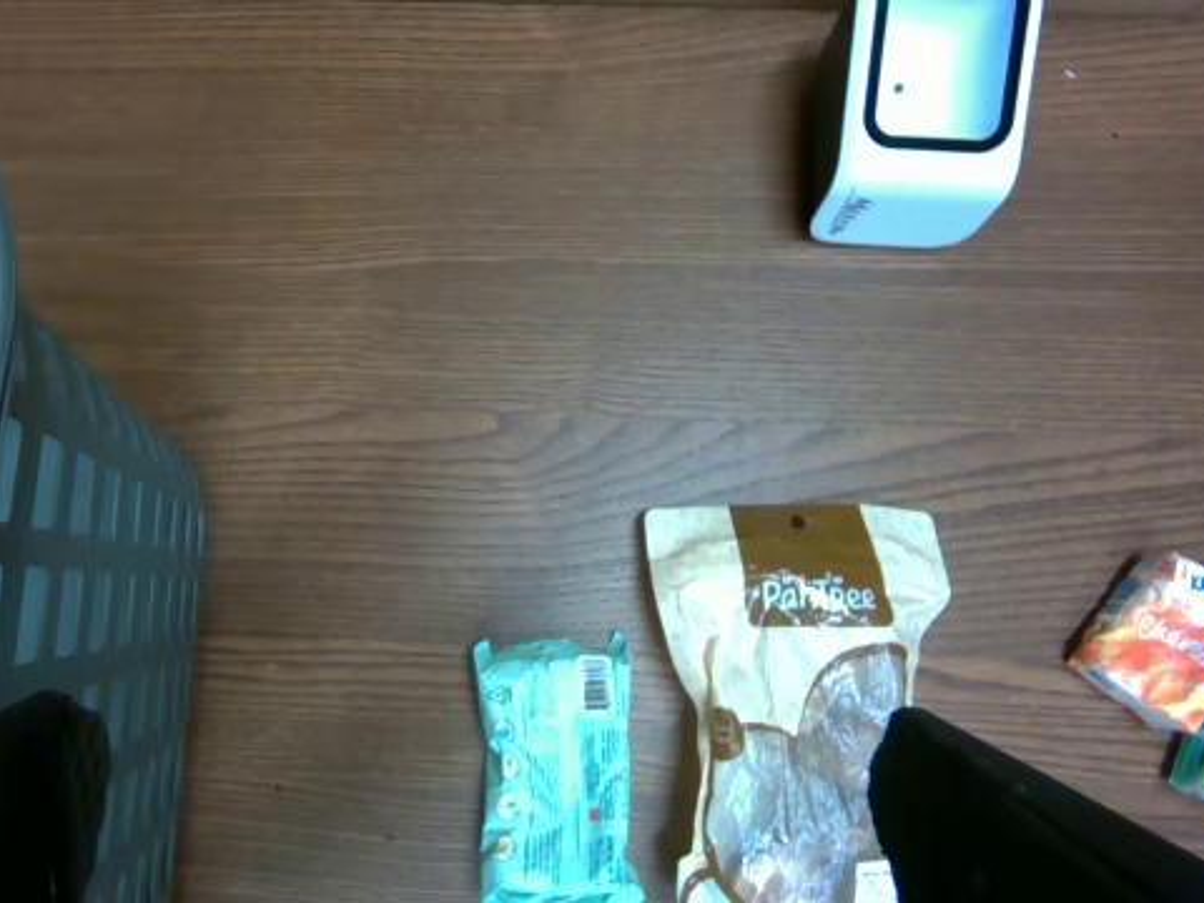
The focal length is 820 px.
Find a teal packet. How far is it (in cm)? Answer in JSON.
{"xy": [555, 686], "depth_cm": 39.6}
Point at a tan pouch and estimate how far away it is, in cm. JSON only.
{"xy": [798, 588], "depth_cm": 39.1}
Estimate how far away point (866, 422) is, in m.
0.439
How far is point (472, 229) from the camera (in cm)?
46.1
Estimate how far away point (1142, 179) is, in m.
0.462
